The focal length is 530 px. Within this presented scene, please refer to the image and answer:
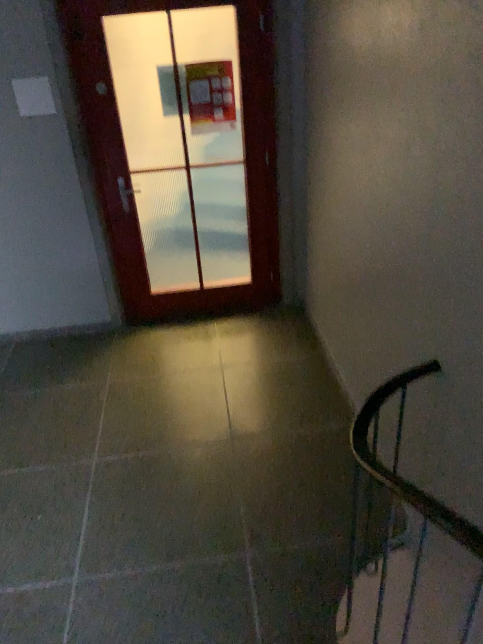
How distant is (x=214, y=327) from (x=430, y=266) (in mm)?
2245

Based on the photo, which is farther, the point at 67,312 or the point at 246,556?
the point at 67,312

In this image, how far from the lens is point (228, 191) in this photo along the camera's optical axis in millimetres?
3596

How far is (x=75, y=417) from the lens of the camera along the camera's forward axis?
309cm

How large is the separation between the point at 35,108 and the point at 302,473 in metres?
2.54

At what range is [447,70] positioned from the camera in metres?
1.48

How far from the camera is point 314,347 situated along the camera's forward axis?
3549mm

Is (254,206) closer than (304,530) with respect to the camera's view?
No

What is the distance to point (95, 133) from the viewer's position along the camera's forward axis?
3314 millimetres

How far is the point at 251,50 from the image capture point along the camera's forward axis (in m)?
3.20

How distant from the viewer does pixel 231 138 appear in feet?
11.3

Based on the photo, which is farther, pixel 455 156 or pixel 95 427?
pixel 95 427

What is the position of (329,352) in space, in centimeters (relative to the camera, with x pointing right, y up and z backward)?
(55, -23, -332)

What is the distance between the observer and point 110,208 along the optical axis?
11.7ft

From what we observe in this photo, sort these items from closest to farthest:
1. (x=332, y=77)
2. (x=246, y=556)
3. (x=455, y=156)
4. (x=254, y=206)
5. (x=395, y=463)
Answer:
(x=455, y=156) → (x=395, y=463) → (x=246, y=556) → (x=332, y=77) → (x=254, y=206)

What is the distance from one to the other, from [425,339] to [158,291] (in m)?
2.38

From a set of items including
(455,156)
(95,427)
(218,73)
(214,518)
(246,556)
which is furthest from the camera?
(218,73)

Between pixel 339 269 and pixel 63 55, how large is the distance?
2.00 m

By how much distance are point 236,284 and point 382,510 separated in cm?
214

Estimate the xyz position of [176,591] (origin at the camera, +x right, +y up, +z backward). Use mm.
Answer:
(-258, -1107, -2137)

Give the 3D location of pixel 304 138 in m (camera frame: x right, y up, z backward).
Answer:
(0.39, 1.08, -3.26)

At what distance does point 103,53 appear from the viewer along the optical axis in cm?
309

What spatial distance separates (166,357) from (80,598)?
5.49 ft
